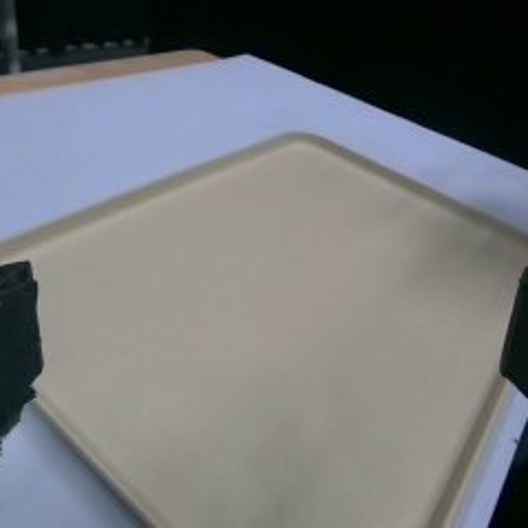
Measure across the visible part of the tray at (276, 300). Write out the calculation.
Physical size ≈ 27.9 cm
Edge pixels: (13, 237), (486, 435)
Size in pixels = √((486 − 13)² + (435 − 237)²) = 513 px
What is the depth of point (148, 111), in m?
0.49
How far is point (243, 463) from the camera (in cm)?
20.8
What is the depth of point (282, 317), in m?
0.28
